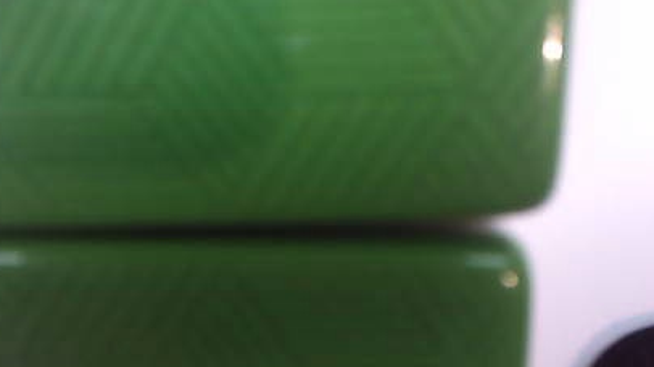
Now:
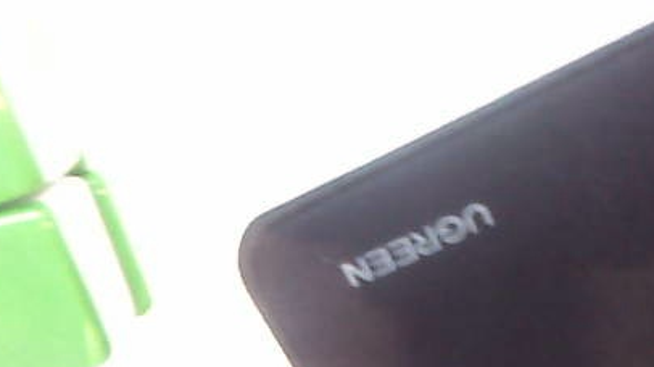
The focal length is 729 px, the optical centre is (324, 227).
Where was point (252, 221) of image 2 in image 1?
[643, 335]
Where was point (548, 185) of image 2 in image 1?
out of view
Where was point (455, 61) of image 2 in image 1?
out of view
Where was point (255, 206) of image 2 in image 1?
[647, 310]
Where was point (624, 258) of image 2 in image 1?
out of view
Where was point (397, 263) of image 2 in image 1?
out of view
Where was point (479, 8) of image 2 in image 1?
out of view
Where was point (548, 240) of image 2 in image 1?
out of view
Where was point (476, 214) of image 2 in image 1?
out of view
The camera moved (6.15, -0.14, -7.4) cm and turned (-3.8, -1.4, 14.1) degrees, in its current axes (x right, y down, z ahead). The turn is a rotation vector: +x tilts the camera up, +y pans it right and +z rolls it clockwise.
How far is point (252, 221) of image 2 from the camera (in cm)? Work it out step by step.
In image 1: (643, 335)
Lens distortion: small
Corrected for the turn = (643, 335) rotated by (3.8, 1.4, -14.1) degrees = (674, 204)
Parallax in x = 674 - 252 = 422 px
Pixels from centre = 674 - 324 = 350 px
Depth = (focal length × move right - pixels from centre × move ahead) / parallax = (729 × 6.15 - 350 × (-7.4)) / 422 = (4483.35 - (-2590)) / 422 = 7073.35 / 422 = 16.8 cm
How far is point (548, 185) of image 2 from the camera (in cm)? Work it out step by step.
In image 1: out of view, so can't triangulate
Depth ≈ 16.4 cm
